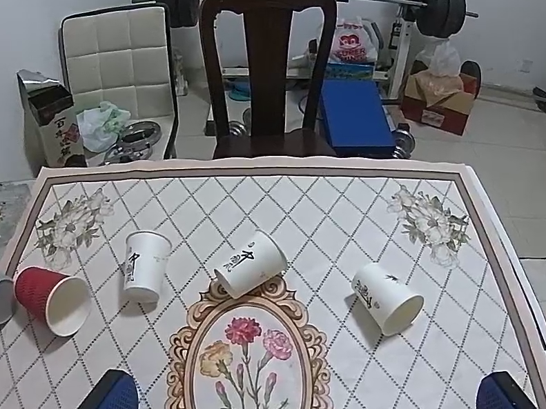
Question: Which direction, left or right as seen in the image, should the red cup @ (x=58, y=298) be nudged to get it closer to the white cup @ (x=387, y=298)?
Answer: Right

Question: If you were moving the white cup @ (x=387, y=298) instead, would you move it right or left, as the camera sees it, to put it dead centre?
Answer: Left

Question: Would the horizontal pixel coordinate of the centre be smaller than that of the red cup @ (x=58, y=298)?
Answer: No

